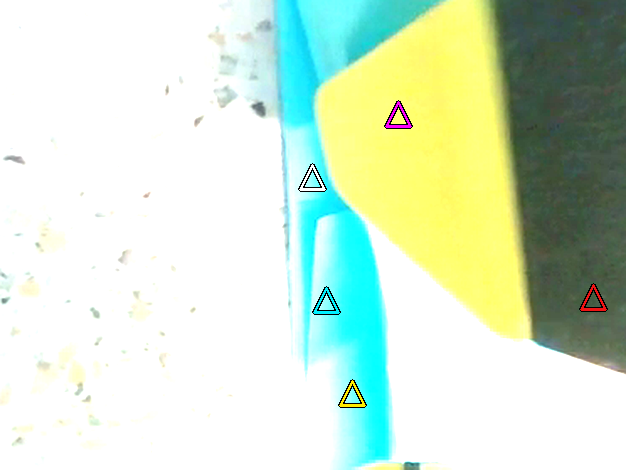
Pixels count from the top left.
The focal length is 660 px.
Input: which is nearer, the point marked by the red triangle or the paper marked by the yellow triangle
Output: the point marked by the red triangle
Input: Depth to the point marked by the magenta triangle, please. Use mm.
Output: 71 millimetres
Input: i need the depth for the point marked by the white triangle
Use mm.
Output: 108 millimetres
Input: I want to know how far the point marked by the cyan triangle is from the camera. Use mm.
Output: 114 millimetres
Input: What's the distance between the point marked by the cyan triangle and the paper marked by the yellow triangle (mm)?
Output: 20 millimetres
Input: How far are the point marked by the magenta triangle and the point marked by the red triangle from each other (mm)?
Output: 28 millimetres
